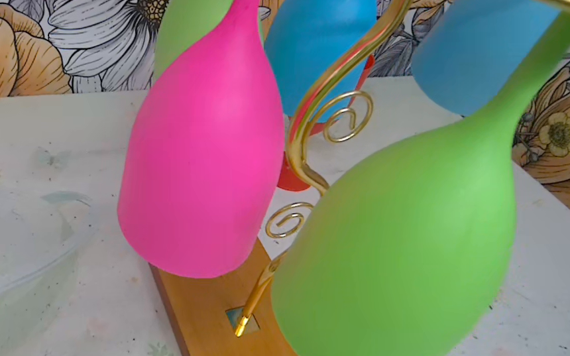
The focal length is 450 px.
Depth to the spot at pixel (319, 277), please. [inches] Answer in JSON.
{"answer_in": 7.8}
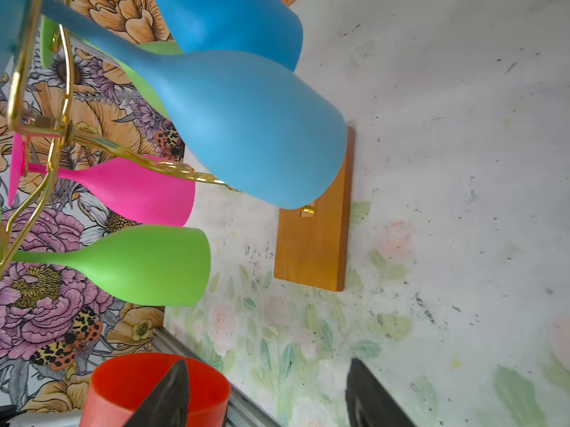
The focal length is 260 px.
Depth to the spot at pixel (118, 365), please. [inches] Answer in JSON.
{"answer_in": 6.3}
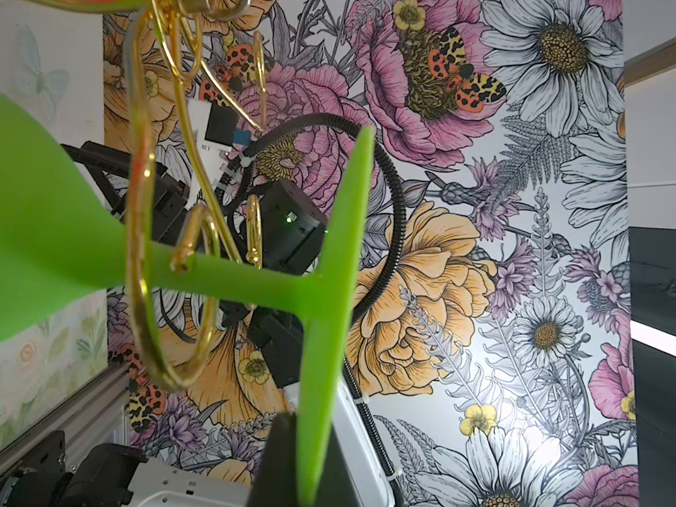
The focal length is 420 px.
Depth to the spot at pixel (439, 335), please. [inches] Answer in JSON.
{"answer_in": 32.6}
